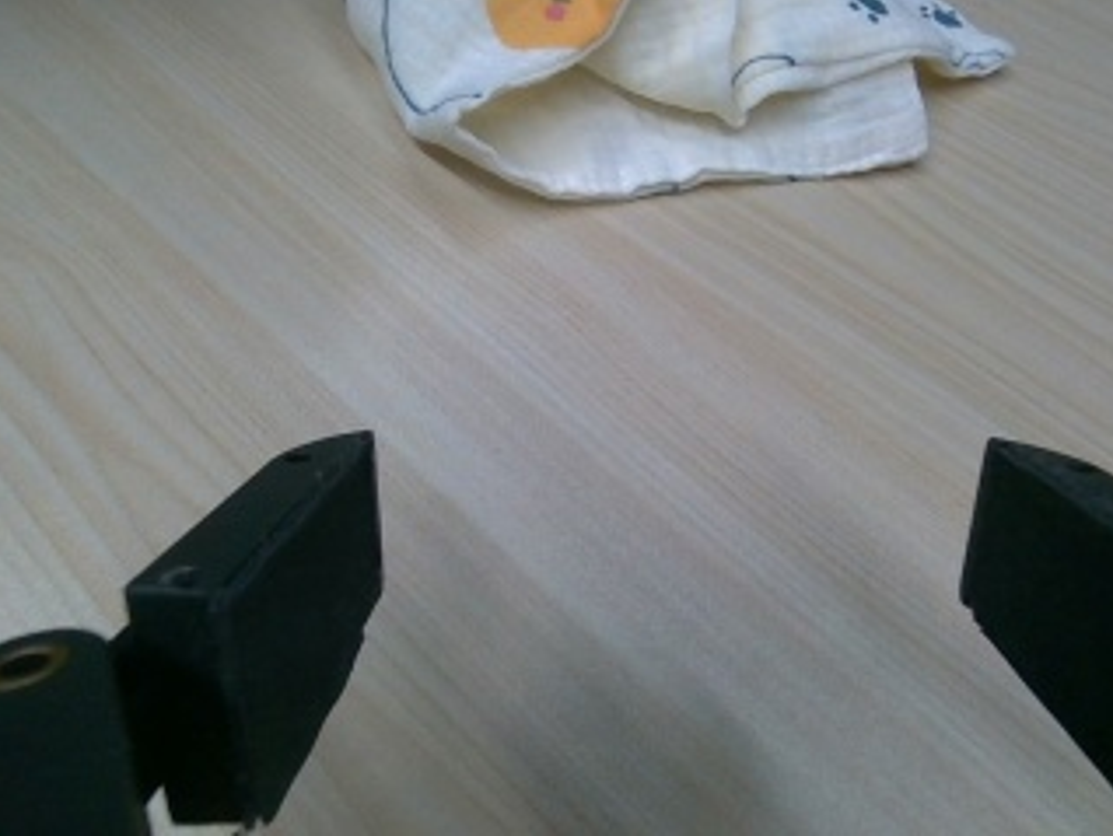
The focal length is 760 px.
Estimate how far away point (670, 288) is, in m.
0.186
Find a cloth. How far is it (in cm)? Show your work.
Pixel: (610, 96)
Edge pixels: (390, 97), (918, 97)
Span in pixels = 918 − 390 = 528 px
True span ≈ 15.0 cm
Depth = focal length × true span / span in pixels = 760 × 15.0 / 528 = 21.6 cm
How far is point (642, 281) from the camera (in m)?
0.186
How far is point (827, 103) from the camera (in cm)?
22.2
